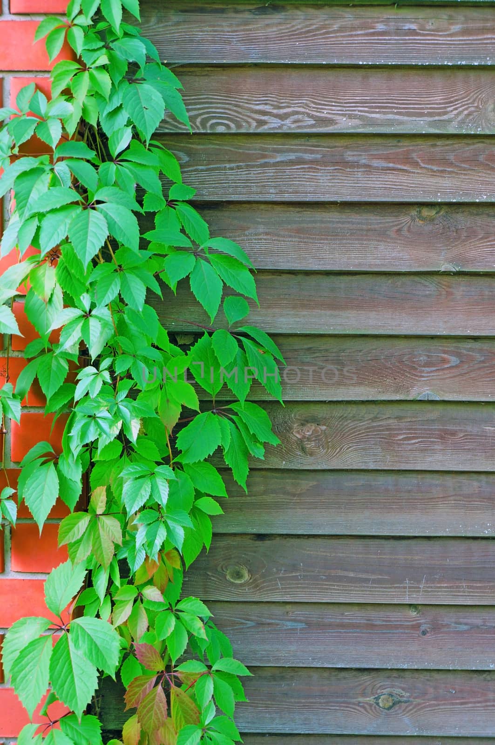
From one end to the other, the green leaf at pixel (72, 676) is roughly 10.5 centimeters.
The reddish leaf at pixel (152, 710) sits 92.6 centimeters from the camera.
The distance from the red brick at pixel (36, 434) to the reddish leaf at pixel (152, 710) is 40.6 centimeters.
